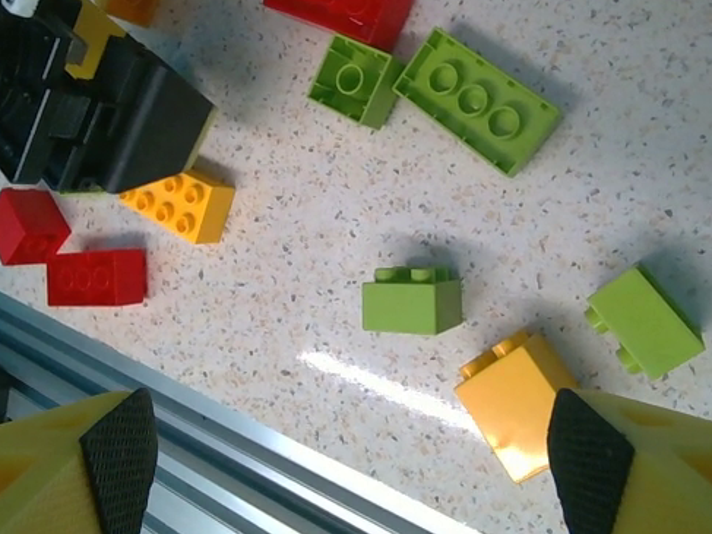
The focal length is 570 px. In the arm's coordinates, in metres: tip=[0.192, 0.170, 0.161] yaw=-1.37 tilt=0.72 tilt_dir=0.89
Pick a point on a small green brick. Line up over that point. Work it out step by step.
Small green brick: pixel (630, 306)
Going straight down, the gripper lands at: (539, 314)
Offset right in the image ~ 0.034 m
Offset up in the image ~ 0.008 m
Image right, in the arm's axes = (cos(yaw), sin(yaw)) = (cos(-1.37), sin(-1.37)) = (0.199, -0.980)
Image up, in the arm's axes = (-sin(yaw), cos(yaw)) = (0.980, 0.199)
Move = offset right * image right + offset up * image up = 0.034 * (0.199, -0.980) + 0.008 * (0.980, 0.199) = (0.015, -0.032) m
Target = tip + move = (0.192, 0.170) + (0.015, -0.032) = (0.207, 0.138) m
Length of the move = sqrt(0.015**2 + (-0.032)**2) = 0.035 m
Lined up already (within 0.02 m)? 0.035 >= 0.02, so no
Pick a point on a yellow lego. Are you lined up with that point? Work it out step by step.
Yellow lego: pixel (510, 384)
Going straight down, the gripper lands at: (539, 314)
Offset right in the image ~ -0.004 m
Offset up in the image ~ -0.021 m
Image right, in the arm's axes = (cos(yaw), sin(yaw)) = (cos(-1.37), sin(-1.37)) = (0.199, -0.980)
Image up, in the arm's axes = (-sin(yaw), cos(yaw)) = (0.980, 0.199)
Move = offset right * image right + offset up * image up = -0.004 * (0.199, -0.980) + (-0.021) * (0.980, 0.199) = (-0.021, 0.000) m
Target = tip + move = (0.192, 0.170) + (-0.021, 0.000) = (0.171, 0.170) m
Length of the move = sqrt((-0.021)**2 + 0.000**2) = 0.021 m
Lined up (within 0.02 m)? 0.021 >= 0.02, so no
